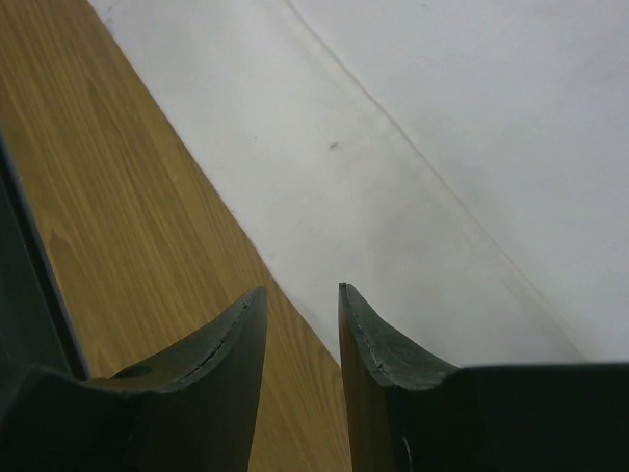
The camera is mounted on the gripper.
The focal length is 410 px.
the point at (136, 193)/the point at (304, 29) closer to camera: the point at (304, 29)
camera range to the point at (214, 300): 269 mm
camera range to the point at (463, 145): 208 mm
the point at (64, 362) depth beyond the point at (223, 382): 248 mm
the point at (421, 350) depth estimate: 86 mm
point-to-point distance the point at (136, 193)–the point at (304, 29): 163 mm
